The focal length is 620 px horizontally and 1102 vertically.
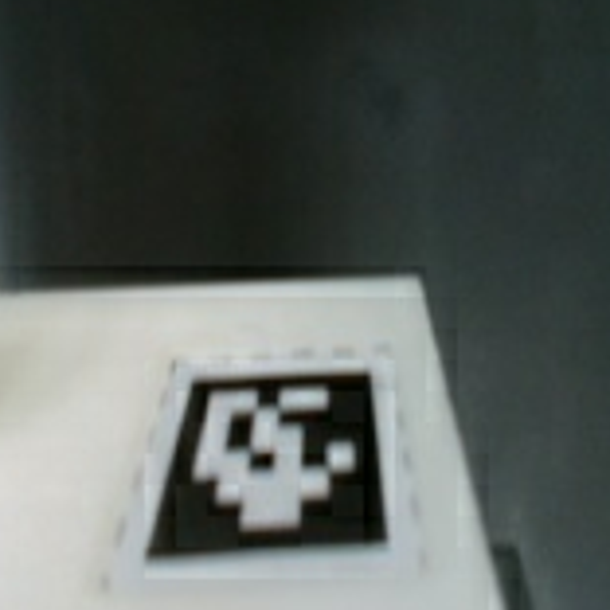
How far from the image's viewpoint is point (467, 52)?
0.131 meters

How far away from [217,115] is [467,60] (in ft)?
0.179

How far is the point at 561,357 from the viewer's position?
14.5 cm

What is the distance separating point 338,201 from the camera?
137 millimetres

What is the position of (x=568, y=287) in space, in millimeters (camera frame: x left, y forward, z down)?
(-62, 142, -2)

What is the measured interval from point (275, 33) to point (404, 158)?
32mm

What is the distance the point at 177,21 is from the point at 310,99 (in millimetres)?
29

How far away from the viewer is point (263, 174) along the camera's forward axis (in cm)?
13.6

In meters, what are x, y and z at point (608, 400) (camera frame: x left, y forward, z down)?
(-0.074, 0.148, 0.013)

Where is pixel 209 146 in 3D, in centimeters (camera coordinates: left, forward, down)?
(2.1, 13.4, -1.9)

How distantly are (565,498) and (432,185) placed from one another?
5.8 centimetres

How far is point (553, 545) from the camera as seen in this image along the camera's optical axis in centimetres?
15.5

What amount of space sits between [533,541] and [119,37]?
4.68 inches

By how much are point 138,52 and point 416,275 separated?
0.066 metres

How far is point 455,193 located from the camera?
0.137 meters

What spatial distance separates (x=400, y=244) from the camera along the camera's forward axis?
13.9 centimetres

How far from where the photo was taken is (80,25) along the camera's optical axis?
129mm

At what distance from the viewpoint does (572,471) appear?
0.497ft
